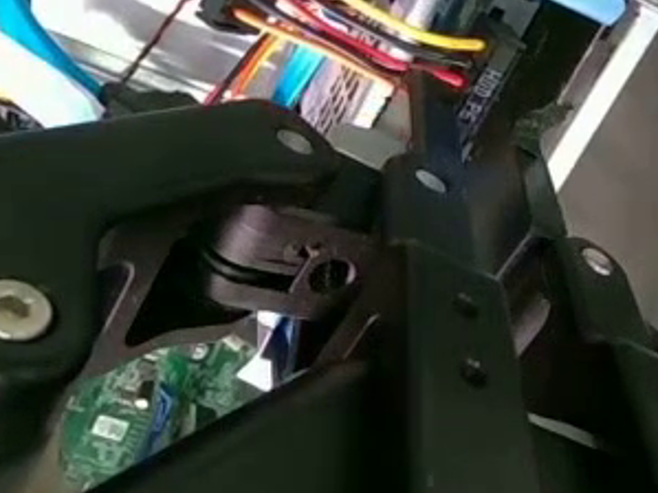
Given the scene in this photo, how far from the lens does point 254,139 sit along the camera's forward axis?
0.108 metres

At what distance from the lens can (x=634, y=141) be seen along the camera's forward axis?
0.857 ft

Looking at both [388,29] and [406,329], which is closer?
[406,329]

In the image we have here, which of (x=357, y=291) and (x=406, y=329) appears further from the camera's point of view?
(x=357, y=291)

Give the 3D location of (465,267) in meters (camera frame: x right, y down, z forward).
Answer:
(0.016, 0.002, 0.100)

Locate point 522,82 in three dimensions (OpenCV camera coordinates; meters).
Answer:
(0.038, -0.032, 0.165)

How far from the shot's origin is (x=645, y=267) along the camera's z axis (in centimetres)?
23.4

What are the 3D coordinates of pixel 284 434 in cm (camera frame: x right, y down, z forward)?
(-0.4, 1.7, 7.9)

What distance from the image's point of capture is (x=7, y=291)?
0.072m

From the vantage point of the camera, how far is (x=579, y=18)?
159 mm

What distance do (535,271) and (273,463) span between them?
0.061m

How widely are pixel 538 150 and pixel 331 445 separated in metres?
0.082

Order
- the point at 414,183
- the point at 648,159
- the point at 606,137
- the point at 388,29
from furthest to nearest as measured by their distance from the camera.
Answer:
the point at 606,137, the point at 648,159, the point at 388,29, the point at 414,183

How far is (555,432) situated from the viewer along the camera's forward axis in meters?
0.094

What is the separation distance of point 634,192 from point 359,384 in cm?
19.0

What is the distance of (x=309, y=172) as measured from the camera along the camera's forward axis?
0.110 metres

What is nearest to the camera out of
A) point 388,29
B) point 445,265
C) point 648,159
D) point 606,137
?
point 445,265

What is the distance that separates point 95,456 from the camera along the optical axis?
1.285 feet

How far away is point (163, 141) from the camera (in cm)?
9.9

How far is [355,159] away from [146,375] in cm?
26.6

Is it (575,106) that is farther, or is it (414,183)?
(575,106)

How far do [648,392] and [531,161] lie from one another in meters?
0.057

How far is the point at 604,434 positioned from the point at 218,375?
288 millimetres
